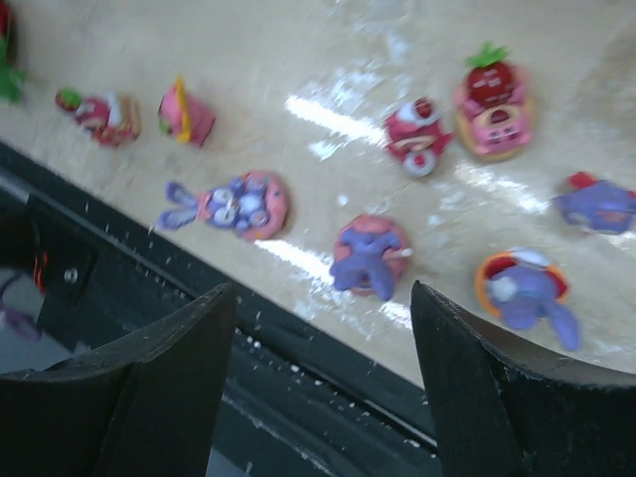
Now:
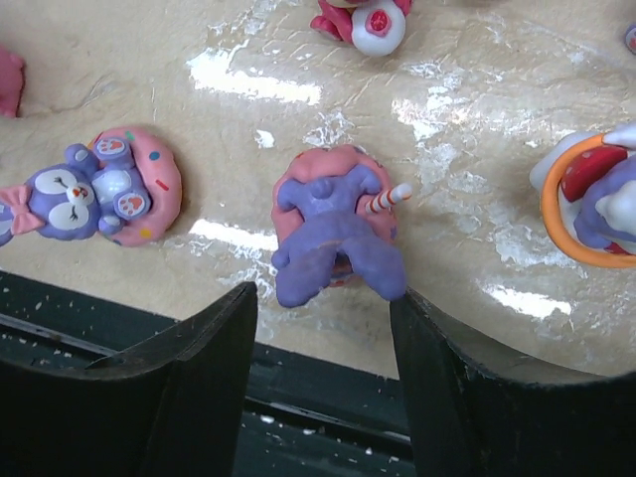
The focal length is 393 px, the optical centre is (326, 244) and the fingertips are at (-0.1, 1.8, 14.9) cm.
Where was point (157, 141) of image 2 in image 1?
[279, 184]
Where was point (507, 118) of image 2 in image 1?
[481, 227]
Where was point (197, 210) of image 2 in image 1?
[290, 229]
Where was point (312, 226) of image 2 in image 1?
[355, 257]
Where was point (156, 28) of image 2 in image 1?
[297, 121]
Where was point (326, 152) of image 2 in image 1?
[374, 219]
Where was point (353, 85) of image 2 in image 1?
[399, 185]
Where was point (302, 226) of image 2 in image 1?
[350, 256]
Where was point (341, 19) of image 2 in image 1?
[400, 153]
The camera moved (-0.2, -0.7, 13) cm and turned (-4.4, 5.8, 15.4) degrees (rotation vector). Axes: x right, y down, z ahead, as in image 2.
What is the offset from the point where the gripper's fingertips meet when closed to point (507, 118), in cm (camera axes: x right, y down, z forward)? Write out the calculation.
Same point in image 1: (481, 227)
Lens distortion: small
Corrected for the turn = (481, 227) rotated by (4.4, -5.8, -15.4) degrees = (425, 163)
Shift in x = 425 - 507 = -82 px
Pixels from centre = 425 - 326 = 99 px
Depth = (focal length * move right - pixels from centre * move ahead) / shift = (393 * (-0.2) - 99 * 13) / (-82) = (-78.6 - 1287) / (-82) = -1365.6 / (-82) = 16.7 cm
Right of the camera = (x - centre x) * depth / focal length = (507 - 326) * 16.7 / 393 = 7.7 cm
Down from the camera = (y - centre y) * depth / focal length = (118 - 244) * 16.7 / 393 = -5.4 cm
Offset = (right, down, depth) - fingertips = (7.7, -5.4, 16.7) - (-0.1, 1.8, 14.9) = (7.8, -7.2, 1.8) cm
If I closed now, would that point be between the fingertips? no
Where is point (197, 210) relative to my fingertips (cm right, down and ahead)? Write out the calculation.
Same point in image 1: (290, 229)
Lens distortion: small
Corrected for the turn = (290, 229) rotated by (4.4, -5.8, -15.4) degrees = (243, 214)
Shift in x = 243 - 197 = 46 px
Pixels from centre = 243 - 326 = -83 px
Depth = (focal length * move right - pixels from centre * move ahead) / shift = (393 * (-0.2) - (-83) * 13) / 46 = (-78.6 - (-1079)) / 46 = 1000.4 / 46 = 21.7 cm
Right of the camera = (x - centre x) * depth / focal length = (197 - 326) * 21.7 / 393 = -7.1 cm
Down from the camera = (y - centre y) * depth / focal length = (210 - 244) * 21.7 / 393 = -1.9 cm
Offset = (right, down, depth) - fingertips = (-7.1, -1.9, 21.7) - (-0.1, 1.8, 14.9) = (-7.0, -3.7, 6.8) cm
If I closed now, would that point be between the fingertips? no
